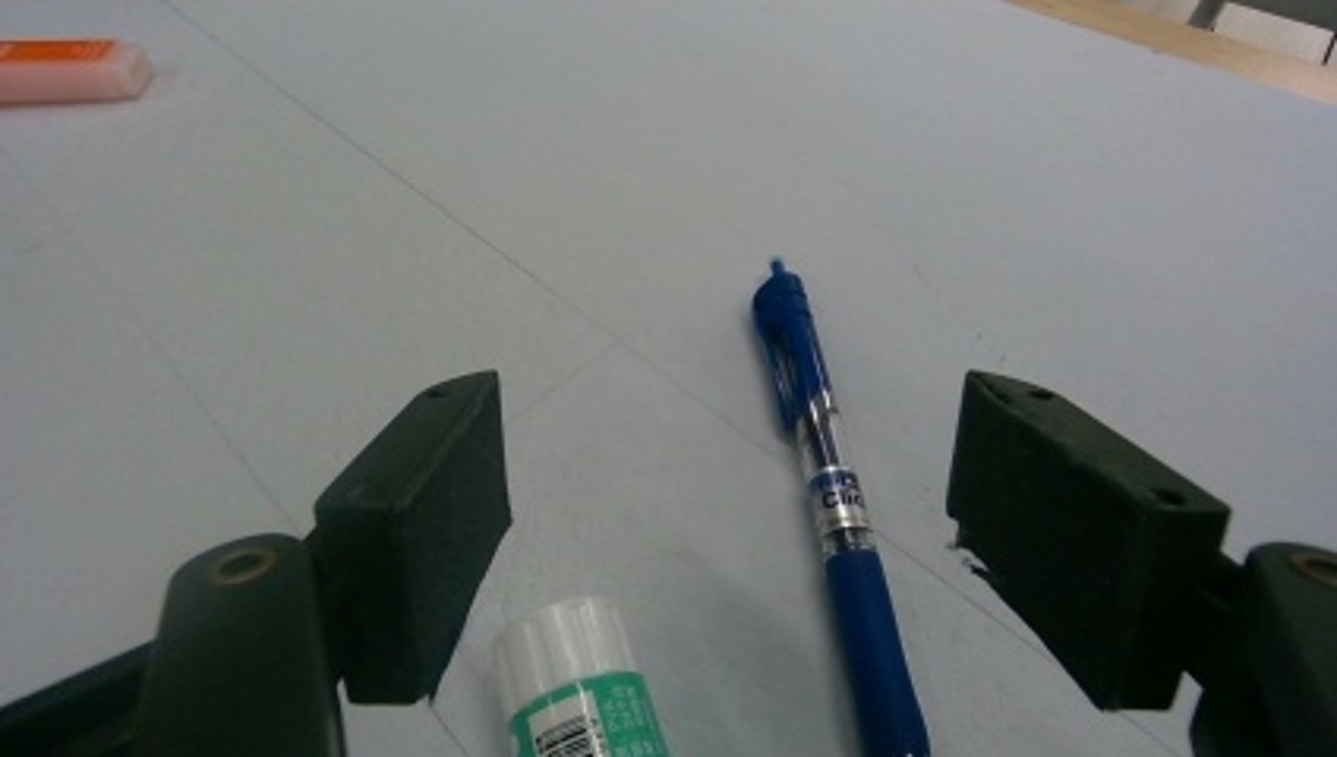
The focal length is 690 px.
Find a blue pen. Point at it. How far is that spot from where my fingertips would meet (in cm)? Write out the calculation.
Where the fingertips would meet: pixel (721, 417), depth ≈ 11.2 cm
Blue pen: pixel (903, 723), depth ≈ 12.3 cm
Forward = object depth - fingertip depth = 12.3 - 11.2 = 1.1 cm
Right of the fingertips ≈ 3.4 cm
Down from the fingertips ≈ 5.6 cm
Total distance = sqrt(forward^2 + right^2 + down^2) = sqrt(1.1^2 + 3.4^2 + 5.6^2) = 6.6 cm
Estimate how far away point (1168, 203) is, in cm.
24.1
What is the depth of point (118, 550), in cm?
15.2
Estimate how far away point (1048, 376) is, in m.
0.189
